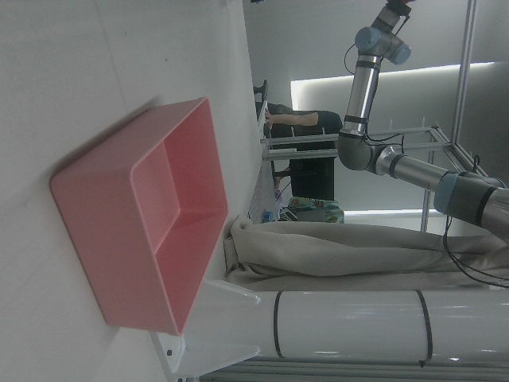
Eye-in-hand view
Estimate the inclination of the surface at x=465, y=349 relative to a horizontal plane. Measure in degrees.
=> 89
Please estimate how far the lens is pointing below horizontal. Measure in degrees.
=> 10
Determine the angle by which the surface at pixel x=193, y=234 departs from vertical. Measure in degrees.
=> 1
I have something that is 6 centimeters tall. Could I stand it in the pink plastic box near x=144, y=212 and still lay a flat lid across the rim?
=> yes
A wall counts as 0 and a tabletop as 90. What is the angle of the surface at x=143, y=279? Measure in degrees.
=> 6
